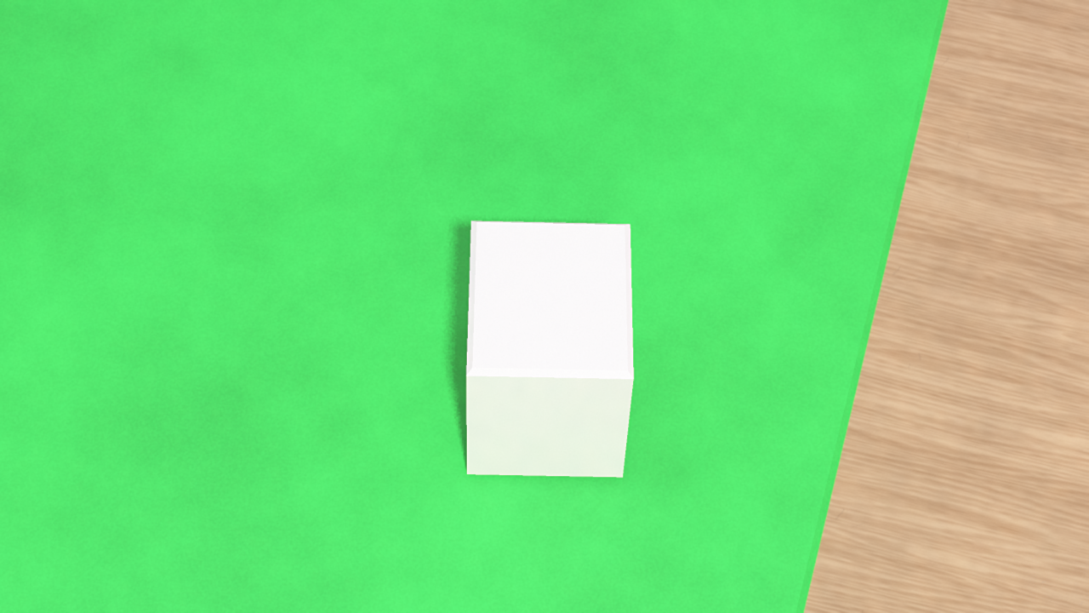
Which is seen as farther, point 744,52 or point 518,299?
point 744,52

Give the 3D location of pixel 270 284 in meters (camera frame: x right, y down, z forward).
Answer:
(-0.075, -0.006, 0.587)

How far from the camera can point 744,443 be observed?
0.56m

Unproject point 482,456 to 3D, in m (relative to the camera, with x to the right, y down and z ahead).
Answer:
(-0.016, 0.038, 0.546)

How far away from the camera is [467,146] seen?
0.62 m

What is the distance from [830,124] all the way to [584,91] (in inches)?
2.85

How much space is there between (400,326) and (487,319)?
63 mm

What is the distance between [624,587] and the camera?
537 millimetres

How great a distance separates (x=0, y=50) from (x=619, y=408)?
23.1 centimetres

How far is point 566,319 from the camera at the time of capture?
1.716 feet

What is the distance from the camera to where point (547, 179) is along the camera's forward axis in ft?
2.00

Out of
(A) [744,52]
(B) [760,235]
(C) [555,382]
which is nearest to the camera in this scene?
(C) [555,382]

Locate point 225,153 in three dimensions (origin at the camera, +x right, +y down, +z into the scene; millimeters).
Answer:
(-91, -44, 613)

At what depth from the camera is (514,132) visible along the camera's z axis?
62.0 cm

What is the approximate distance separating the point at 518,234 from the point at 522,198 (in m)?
0.07

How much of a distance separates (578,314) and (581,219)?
83 mm

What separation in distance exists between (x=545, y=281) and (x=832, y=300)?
0.325ft

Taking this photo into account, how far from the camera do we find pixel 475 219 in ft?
1.98

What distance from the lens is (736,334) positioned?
0.58m

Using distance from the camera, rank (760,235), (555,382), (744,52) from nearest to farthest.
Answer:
1. (555,382)
2. (760,235)
3. (744,52)

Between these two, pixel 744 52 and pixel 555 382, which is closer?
pixel 555 382

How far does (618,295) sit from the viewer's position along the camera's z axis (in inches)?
20.77

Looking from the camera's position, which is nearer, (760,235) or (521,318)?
(521,318)
